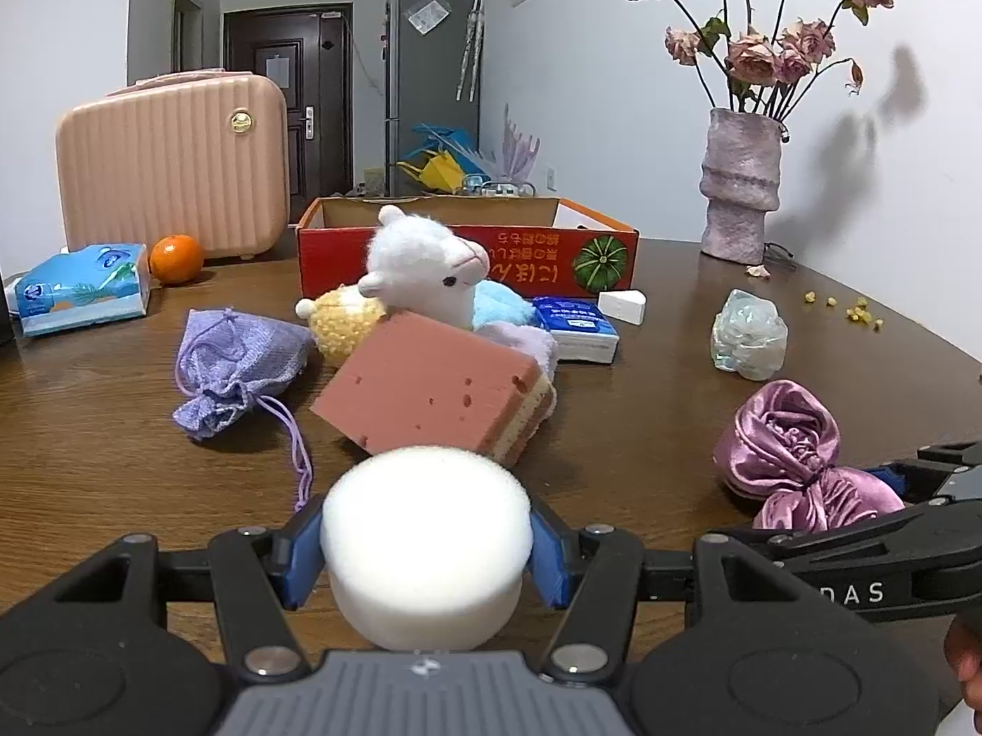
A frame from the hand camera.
Sweeping across the image from its left edge, which of the pink sponge block seen at 421,381 or the purple satin scrunchie seen at 776,454 would the gripper draw level with first?
=> the pink sponge block
Would a gripper moving from the purple satin scrunchie seen at 776,454 to the pink sponge block seen at 421,381 need to go rightward in the frame?
=> no
